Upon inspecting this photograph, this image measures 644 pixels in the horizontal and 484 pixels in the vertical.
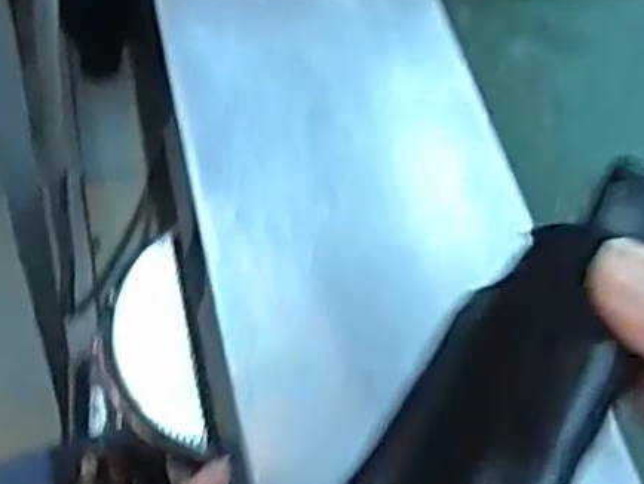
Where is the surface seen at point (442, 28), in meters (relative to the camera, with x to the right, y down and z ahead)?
(0.095, -0.171, 0.700)

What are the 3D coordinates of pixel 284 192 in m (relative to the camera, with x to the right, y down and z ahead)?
(-0.028, -0.035, 0.600)

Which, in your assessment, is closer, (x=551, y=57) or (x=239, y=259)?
(x=239, y=259)

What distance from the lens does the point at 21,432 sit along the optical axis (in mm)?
1326

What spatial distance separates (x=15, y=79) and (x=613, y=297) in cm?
49.8

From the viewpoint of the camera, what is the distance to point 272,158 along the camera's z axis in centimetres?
61.4

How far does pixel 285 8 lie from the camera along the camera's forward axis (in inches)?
27.52

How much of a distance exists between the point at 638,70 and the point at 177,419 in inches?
22.52

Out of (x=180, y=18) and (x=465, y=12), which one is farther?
(x=465, y=12)

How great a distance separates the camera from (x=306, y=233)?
1.923ft

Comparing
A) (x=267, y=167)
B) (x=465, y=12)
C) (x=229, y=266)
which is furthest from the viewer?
(x=465, y=12)

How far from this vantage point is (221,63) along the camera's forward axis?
649mm

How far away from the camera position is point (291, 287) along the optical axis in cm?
55.8

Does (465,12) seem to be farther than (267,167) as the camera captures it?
Yes

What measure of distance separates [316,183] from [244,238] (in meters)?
0.075

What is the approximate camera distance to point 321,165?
0.619m

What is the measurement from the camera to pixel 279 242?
22.67 inches

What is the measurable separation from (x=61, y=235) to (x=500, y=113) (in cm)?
41.8

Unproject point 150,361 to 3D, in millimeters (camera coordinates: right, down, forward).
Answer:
(-192, 134, 927)

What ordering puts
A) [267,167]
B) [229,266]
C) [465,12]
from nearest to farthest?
[229,266]
[267,167]
[465,12]

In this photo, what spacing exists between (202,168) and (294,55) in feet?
0.469

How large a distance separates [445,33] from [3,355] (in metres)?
0.948

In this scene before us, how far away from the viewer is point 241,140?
2.015 feet
